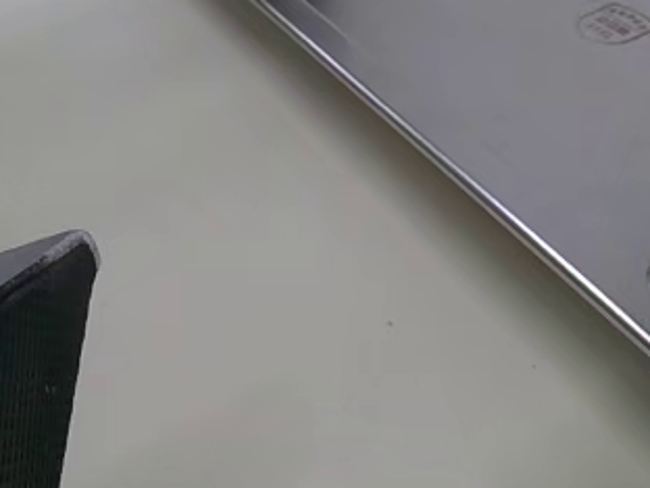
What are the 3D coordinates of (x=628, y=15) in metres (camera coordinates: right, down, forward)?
(0.095, -0.072, 0.254)

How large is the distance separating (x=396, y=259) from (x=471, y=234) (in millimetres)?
19

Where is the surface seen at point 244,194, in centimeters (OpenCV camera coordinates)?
(-2.1, -1.3, 21.4)

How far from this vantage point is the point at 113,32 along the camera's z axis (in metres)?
0.286

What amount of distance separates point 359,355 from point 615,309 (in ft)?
0.176

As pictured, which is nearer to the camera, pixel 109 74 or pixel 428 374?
pixel 428 374

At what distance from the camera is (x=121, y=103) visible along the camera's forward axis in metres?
0.253

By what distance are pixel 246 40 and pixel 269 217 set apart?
0.089 metres

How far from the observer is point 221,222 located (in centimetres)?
20.8

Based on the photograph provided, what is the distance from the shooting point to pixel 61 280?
89 millimetres

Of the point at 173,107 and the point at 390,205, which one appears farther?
the point at 173,107

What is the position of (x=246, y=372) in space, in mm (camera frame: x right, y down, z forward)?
(-17, 27, 174)

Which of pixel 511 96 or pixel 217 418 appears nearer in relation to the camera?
pixel 217 418

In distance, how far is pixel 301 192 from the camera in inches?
8.36

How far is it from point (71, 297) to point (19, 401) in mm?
20

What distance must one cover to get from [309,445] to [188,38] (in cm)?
16.5

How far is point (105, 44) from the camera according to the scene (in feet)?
0.922

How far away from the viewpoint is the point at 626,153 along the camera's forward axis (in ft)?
0.682

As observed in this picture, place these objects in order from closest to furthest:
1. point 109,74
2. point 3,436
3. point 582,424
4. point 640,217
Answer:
point 3,436 < point 582,424 < point 640,217 < point 109,74

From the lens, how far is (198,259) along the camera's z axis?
0.199 m

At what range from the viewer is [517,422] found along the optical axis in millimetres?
158

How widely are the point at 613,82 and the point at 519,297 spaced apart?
8.6 cm

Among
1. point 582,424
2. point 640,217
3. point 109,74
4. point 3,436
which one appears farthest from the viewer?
point 109,74
